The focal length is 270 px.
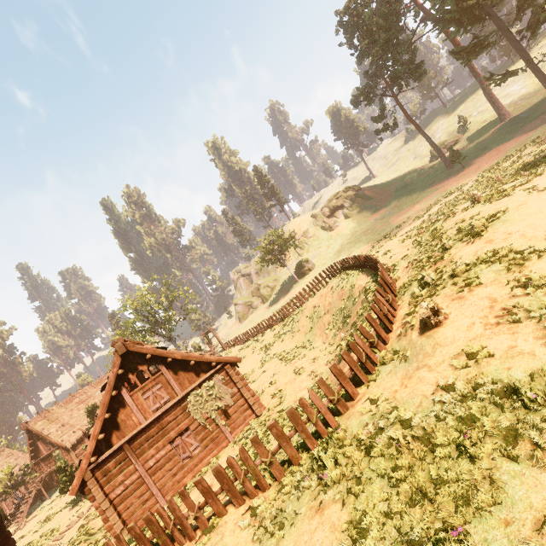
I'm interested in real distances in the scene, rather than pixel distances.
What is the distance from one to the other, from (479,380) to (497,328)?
174 centimetres

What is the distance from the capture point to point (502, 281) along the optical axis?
7699mm

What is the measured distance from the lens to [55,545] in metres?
16.5

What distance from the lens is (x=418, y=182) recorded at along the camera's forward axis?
160 feet

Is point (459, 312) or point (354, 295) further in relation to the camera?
point (354, 295)

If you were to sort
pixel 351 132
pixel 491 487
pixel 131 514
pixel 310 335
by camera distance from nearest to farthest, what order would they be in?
1. pixel 491 487
2. pixel 131 514
3. pixel 310 335
4. pixel 351 132

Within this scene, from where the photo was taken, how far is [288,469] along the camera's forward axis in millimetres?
7676

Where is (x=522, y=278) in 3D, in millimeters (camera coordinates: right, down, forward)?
(6720, 149, 7352)

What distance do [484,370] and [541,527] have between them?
2933 mm

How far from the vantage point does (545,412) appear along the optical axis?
447 cm

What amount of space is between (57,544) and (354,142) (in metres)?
91.1

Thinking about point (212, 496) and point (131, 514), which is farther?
point (131, 514)

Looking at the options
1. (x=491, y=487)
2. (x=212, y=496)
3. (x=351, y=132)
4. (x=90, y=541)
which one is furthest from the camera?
(x=351, y=132)

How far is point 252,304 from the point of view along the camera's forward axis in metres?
60.6

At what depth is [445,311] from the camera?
8180 millimetres

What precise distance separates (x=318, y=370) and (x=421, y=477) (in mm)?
11511

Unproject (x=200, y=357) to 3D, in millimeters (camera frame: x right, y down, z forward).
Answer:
(-4035, 4704, 15281)

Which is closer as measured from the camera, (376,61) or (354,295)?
(354,295)

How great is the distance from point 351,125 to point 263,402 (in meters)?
82.9

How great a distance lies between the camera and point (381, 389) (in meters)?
7.73

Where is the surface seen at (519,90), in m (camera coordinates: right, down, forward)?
(45.22, -33.62, 50.16)

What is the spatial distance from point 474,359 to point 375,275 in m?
10.7

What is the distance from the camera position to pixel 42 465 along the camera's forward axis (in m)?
31.1
